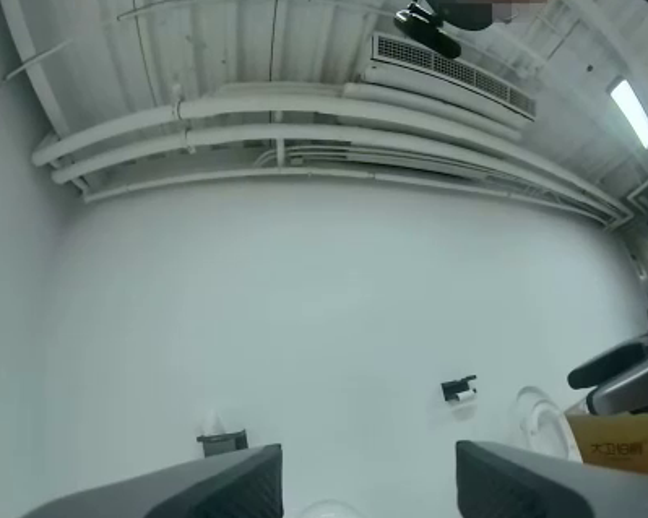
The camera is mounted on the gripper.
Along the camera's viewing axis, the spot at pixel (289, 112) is 168.6 centimetres out.
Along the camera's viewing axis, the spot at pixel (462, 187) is 186.2 centimetres out.
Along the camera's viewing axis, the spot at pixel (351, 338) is 117.3 centimetres out.
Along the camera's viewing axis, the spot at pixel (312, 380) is 104.1 centimetres out.
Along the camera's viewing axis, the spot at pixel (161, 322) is 114.5 centimetres out.
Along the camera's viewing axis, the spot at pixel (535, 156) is 162.2 centimetres out.
